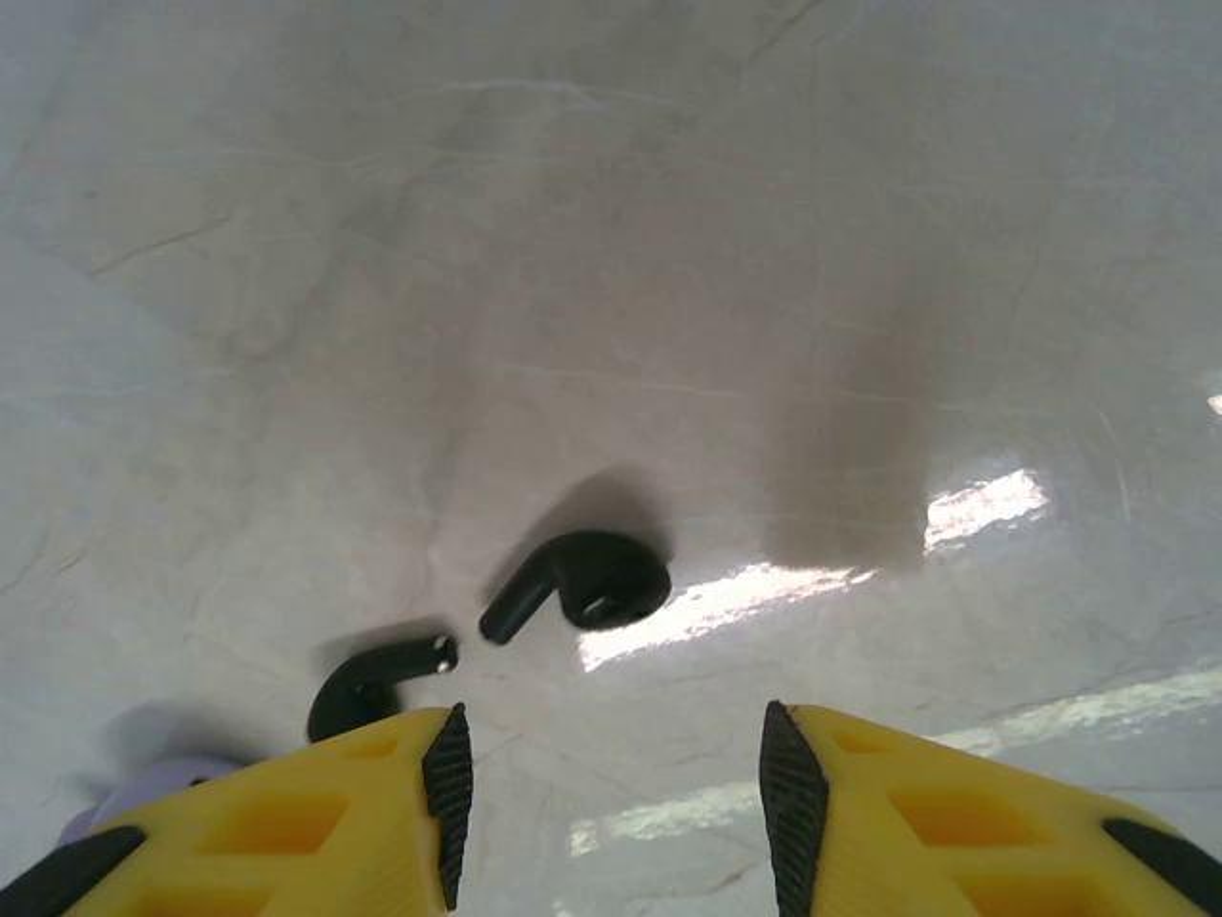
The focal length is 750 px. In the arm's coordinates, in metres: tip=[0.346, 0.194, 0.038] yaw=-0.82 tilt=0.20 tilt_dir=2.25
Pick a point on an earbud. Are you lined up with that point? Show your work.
Earbud: at (608, 577)
Going straight down, the gripper lands at: (646, 615)
Gap right in the image ≈ -0.004 m
Gap up in the image ≈ 0.012 m
Image right, in the arm's axes = (cos(yaw), sin(yaw)) = (cos(-0.82), sin(-0.82)) = (0.682, -0.731)
Image up, in the arm's axes = (-sin(yaw), cos(yaw)) = (0.731, 0.682)
Move = gap right · image right + gap up · image up = -0.004 · (0.682, -0.731) + 0.012 · (0.731, 0.682) = (0.006, 0.011) m
Target = tip + move = (0.346, 0.194) + (0.006, 0.011) = (0.352, 0.205) m
Length of the move = √(0.006² + 0.011²) = 0.013 m
Lined up (within 0.02 m)? 0.013 < 0.02, so yes
